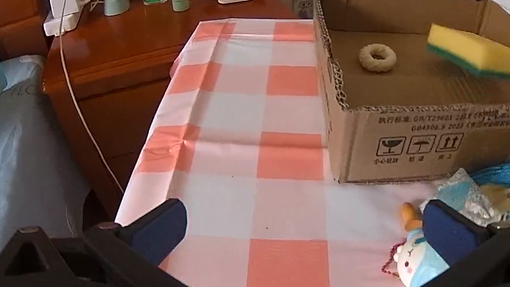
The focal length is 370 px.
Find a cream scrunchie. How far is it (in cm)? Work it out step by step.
Location: (375, 57)
Edge pixels: (358, 57), (396, 57)
Apparent size = 396 - 358 = 38 px
True size ≈ 4.2 cm
Depth = focal length * true size / apparent size = 370 * 4.2 / 38 = 40.9 cm
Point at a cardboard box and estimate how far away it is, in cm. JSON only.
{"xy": [421, 120], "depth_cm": 24.4}
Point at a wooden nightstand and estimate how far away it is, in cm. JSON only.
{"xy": [120, 57], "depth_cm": 52.8}
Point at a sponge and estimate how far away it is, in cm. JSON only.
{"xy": [484, 57], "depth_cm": 34.6}
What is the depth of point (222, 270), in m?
0.226
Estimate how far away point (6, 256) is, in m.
0.061
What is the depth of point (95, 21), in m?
0.632
